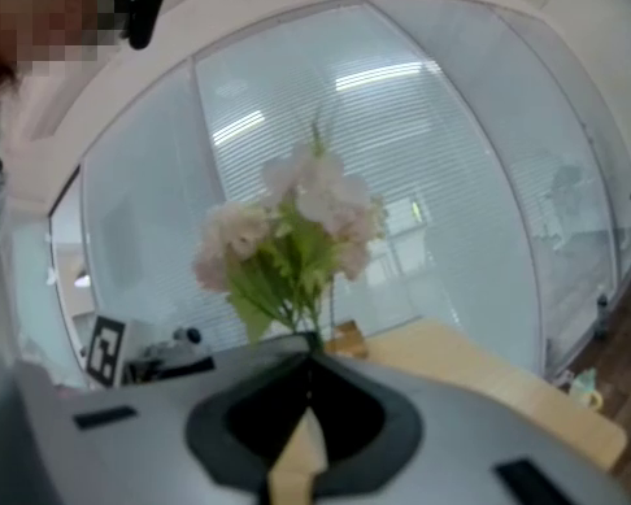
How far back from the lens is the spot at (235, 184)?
~28.0 inches
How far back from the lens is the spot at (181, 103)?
~29.9 inches
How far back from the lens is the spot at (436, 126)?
~25.1 inches
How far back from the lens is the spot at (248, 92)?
~28.4 inches
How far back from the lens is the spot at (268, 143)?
~27.7 inches
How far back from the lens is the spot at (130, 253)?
~30.2 inches
